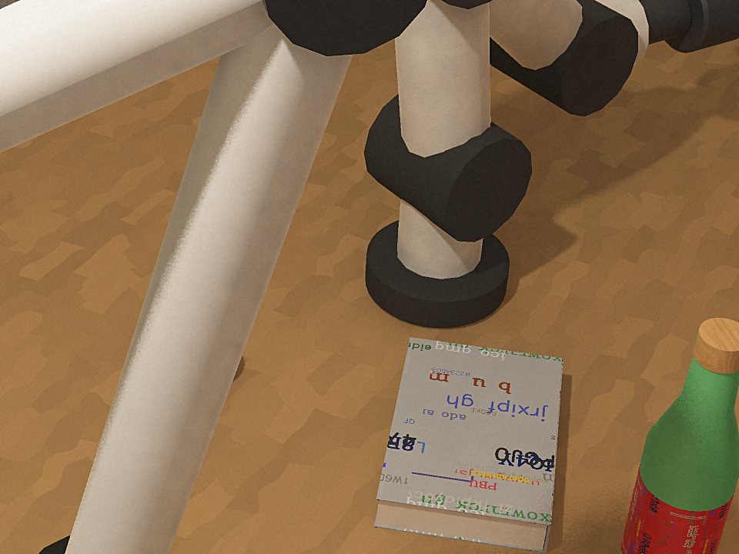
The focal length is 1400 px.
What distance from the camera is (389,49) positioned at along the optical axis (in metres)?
1.534

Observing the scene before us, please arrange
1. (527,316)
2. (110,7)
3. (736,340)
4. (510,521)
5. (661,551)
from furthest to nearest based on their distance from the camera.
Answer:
(527,316) > (510,521) > (661,551) > (736,340) > (110,7)

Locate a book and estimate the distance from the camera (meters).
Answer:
(473, 445), 1.013 meters

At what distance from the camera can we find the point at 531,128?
1417mm

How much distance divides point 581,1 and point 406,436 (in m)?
0.413

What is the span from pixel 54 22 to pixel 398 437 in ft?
1.831

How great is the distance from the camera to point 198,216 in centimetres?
57.8

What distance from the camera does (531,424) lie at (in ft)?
3.392

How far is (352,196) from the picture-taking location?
1.307 m

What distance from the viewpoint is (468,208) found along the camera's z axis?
1093 millimetres

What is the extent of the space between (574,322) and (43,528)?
0.469 m

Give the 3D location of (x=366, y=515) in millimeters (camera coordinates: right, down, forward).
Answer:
(-2, 169, 993)

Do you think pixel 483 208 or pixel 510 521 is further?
pixel 483 208

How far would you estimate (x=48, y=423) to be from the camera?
1051mm

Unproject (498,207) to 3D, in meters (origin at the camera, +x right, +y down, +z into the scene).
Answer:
(0.103, -0.056, 1.118)

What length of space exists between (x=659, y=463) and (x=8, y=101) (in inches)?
19.08

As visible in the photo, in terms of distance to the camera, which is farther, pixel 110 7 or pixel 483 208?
pixel 483 208

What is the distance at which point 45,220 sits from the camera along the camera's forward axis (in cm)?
125.4
